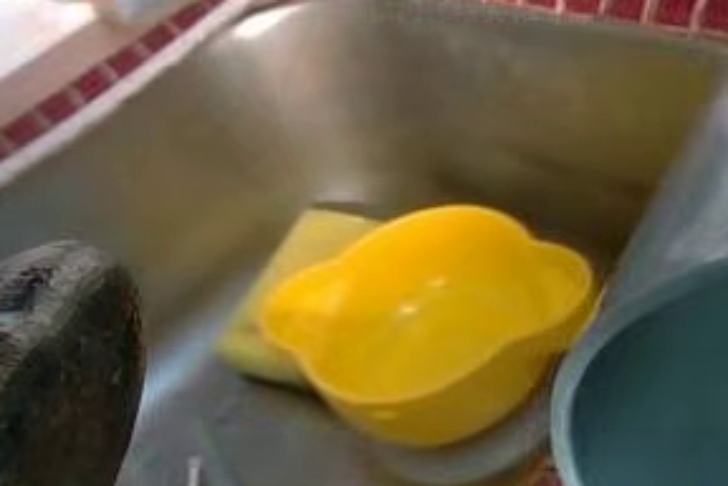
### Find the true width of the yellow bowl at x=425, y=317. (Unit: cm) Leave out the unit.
10.6

